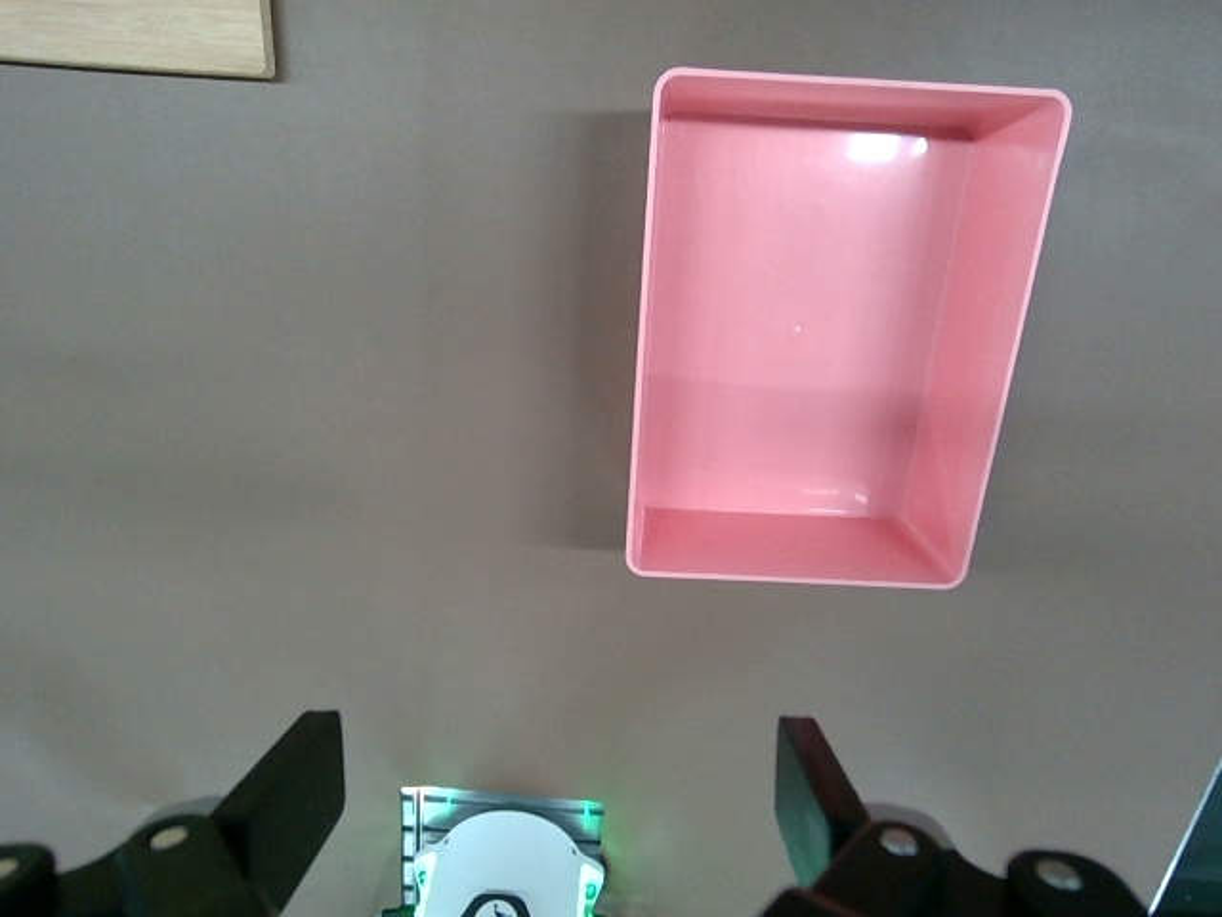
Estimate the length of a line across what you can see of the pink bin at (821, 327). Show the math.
Actual span ≈ 32.0 cm
Edges: (832, 583), (863, 80)
Span in pixels = √((863 − 832)² + (583 − 80)²) = 504 px
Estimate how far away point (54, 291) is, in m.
0.554
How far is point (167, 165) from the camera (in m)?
0.524
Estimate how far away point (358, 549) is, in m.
0.622
